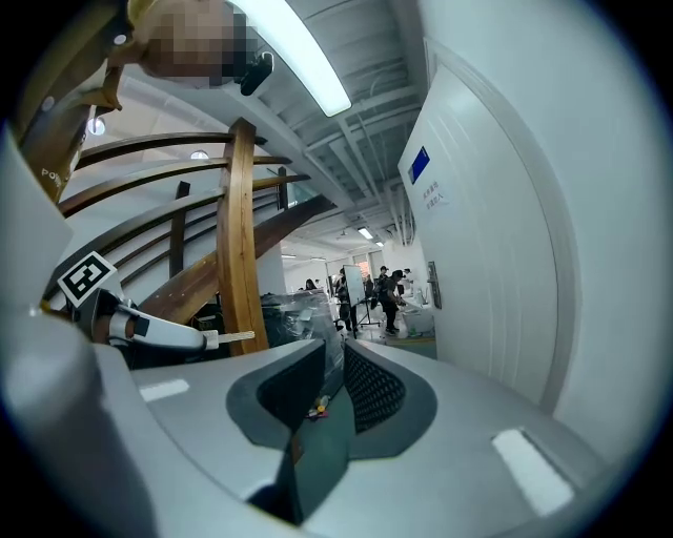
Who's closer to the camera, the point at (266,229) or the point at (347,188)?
the point at (266,229)
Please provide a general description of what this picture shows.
The picture is a fisheye view past a grey and black gripper into a bright indoor workspace, with a wooden staircase on the left, a white door on the right and several people in the background.
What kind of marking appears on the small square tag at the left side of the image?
The tag bears a black-and-white square pattern resembling a fiducial marker.
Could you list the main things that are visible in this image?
Gripper, wooden stairs, door, ceiling light, whiteboard, people, square marker tag.
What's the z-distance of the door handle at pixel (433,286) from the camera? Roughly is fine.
~103 centimetres
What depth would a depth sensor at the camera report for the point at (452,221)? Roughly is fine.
~73 centimetres
